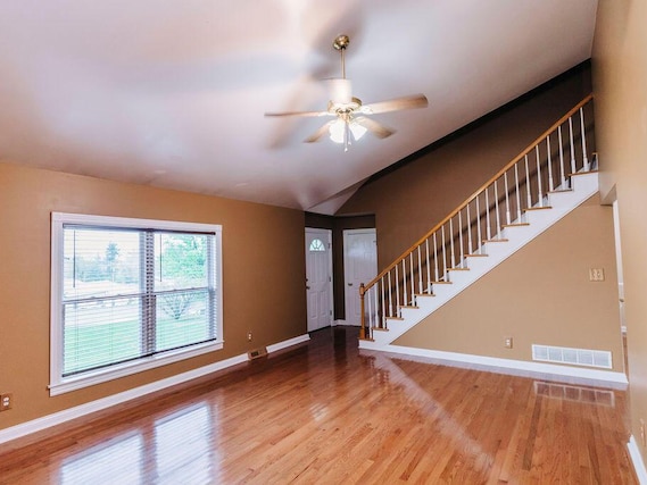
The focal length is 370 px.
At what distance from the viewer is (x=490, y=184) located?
209 inches

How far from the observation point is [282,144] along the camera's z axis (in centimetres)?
430

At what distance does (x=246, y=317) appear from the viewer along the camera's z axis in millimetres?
5480

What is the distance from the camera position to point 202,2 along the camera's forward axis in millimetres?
2284

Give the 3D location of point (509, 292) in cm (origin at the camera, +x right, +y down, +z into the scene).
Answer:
(240, 64, 477)

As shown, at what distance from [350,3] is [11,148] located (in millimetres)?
2950

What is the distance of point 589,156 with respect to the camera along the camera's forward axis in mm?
5318

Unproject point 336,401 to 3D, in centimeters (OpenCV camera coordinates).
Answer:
(13, 164, 378)

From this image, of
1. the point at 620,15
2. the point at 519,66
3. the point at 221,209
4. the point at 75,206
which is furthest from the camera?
the point at 221,209

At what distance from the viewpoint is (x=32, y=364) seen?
3253 mm

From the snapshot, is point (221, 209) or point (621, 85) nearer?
point (621, 85)

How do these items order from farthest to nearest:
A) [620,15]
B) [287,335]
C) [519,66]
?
[287,335]
[519,66]
[620,15]

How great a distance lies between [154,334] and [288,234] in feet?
9.25

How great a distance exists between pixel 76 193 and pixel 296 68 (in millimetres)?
2480

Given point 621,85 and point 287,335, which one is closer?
point 621,85

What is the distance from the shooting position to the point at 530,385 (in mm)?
4112

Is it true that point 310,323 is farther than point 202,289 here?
Yes

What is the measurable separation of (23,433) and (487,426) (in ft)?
13.1

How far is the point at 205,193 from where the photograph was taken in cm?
489

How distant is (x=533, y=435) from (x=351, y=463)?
1.53 m

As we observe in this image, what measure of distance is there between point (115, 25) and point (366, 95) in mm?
2394

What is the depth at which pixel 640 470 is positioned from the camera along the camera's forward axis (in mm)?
2376

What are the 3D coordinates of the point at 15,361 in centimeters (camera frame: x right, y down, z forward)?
(-267, 104, 315)
